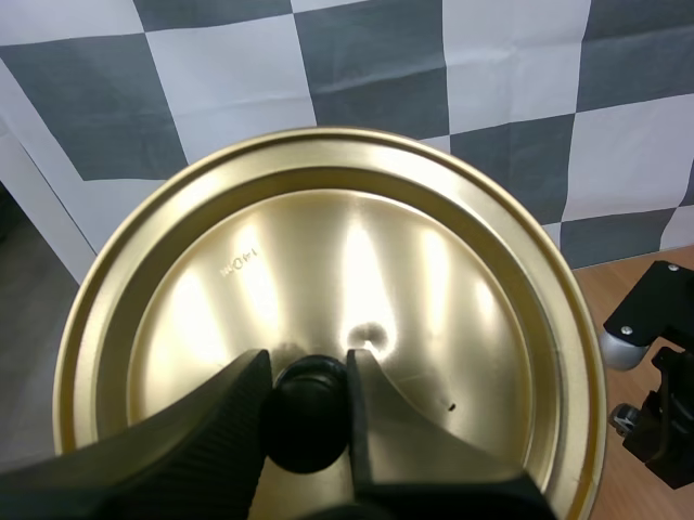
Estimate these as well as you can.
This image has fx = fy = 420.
Give me the depth of the spot at pixel (292,144). 15.5 centimeters
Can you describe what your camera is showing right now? A large, round, gold-coloured metal object fills much of the view beneath your dark gripper, with a grey and white checked cloth behind it and some black equipment on a wood-toned surface at the right.
From this vantage point, how far off is the round golden lid near (455,282)? 15.1 centimeters
The spot at pixel (14,323) vs the spot at pixel (585,384): is the first one farther from the camera? yes
Could you work out the distance between the round golden lid near (455,282) and the spot at pixel (412,379)? 3.8 centimeters
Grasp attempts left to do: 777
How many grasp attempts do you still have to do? I have 777 grasp attempts left to do.
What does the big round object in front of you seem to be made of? It seems to be made of shiny metal.
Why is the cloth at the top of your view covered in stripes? It's checked, not striped.
